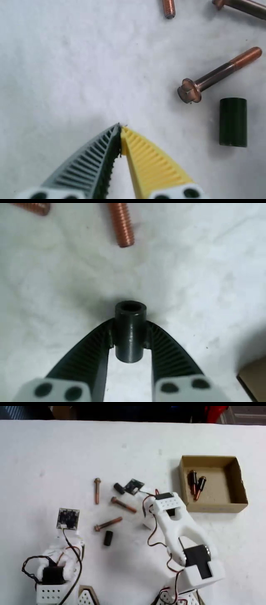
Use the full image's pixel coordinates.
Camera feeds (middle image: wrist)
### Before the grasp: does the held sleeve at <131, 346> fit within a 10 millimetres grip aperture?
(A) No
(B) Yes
(A) No

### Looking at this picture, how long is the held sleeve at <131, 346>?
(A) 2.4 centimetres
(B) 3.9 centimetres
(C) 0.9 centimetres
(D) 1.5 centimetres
(B) 3.9 centimetres

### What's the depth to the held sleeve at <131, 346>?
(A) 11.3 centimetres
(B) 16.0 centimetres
(A) 11.3 centimetres

